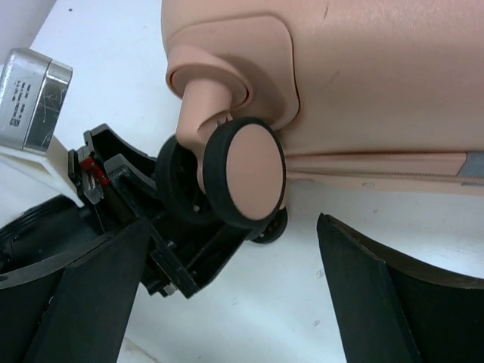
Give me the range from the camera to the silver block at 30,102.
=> The depth is 13 cm.
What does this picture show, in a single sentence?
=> It shows a close view of a salmon-pink object's wheels between two dark gripper fingers, with a pale surface behind.
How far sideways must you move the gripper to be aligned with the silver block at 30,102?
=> Estimate: 9 cm left.
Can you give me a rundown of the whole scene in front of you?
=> A smooth salmon-pink object with black-rimmed wheels fills the upper part of the view, above a pale surface. A black mechanical-looking part and a silver block are on the left. Two dark gripper fingers reach in from the bottom corners.
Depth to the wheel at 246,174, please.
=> 15 cm from the camera.
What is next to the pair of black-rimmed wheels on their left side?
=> A black mechanical-looking part with a bit of red on it is next to the wheels.
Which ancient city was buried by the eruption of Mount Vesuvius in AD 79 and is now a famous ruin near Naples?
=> Pompeii
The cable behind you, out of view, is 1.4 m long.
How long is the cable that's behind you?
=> The cable is 1.4 m long.
